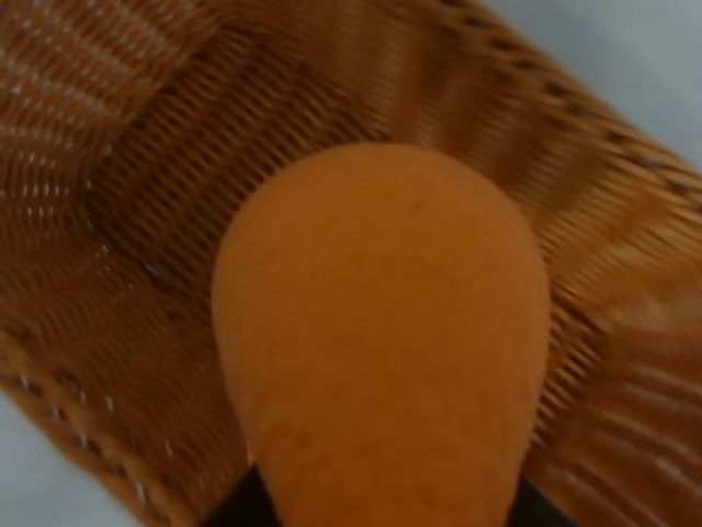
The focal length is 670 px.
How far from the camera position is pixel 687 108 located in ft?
0.964

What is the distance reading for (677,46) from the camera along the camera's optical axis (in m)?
0.294

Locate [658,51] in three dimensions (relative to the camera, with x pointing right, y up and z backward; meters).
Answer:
(0.133, 0.093, -0.295)

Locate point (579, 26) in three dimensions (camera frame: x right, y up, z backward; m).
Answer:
(0.099, 0.104, -0.296)

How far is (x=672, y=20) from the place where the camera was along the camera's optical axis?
0.294 meters

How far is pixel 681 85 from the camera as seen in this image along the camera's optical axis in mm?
294

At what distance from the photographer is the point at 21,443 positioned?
295 millimetres

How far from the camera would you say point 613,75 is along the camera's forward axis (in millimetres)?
295

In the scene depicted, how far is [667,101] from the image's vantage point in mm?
294

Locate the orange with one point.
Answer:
(383, 339)

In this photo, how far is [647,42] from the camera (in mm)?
295
